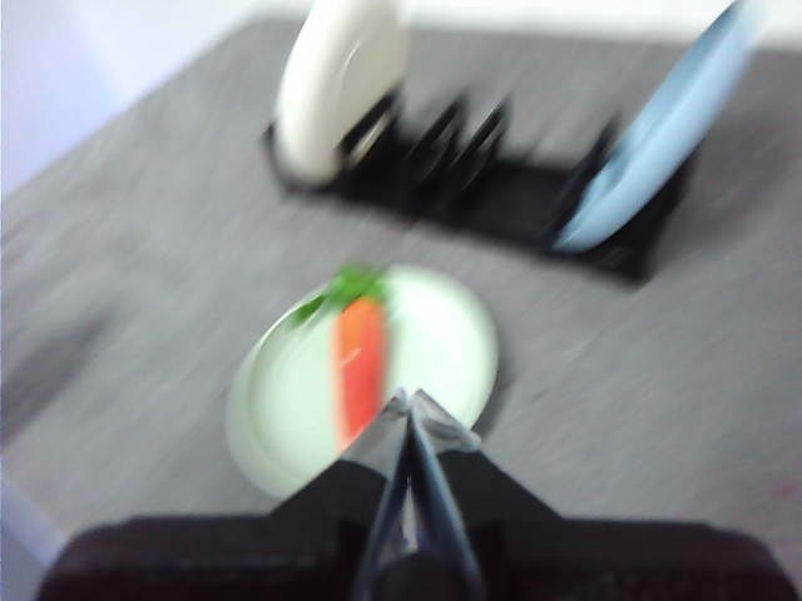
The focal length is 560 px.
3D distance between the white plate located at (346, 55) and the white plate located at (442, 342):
25.7 cm.
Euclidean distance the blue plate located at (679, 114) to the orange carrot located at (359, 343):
26.6 cm.
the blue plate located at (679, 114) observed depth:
34.4 cm.
